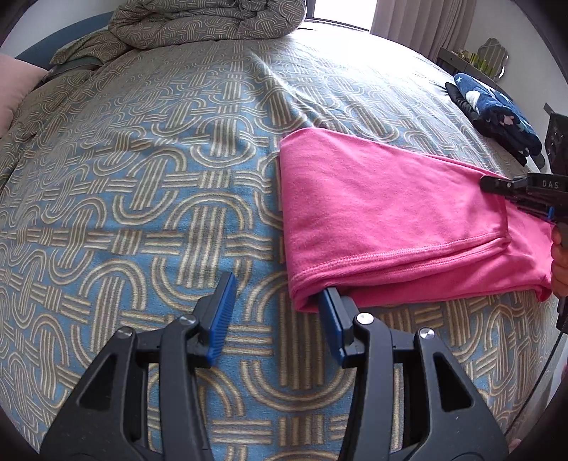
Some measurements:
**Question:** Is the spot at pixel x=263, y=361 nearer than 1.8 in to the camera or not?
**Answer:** No

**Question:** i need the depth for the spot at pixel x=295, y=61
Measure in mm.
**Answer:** 320 mm

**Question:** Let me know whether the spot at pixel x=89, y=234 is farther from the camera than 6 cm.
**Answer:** Yes

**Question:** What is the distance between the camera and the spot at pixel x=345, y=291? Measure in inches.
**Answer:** 3.9 in

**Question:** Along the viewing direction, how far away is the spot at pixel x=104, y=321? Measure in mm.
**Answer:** 94 mm

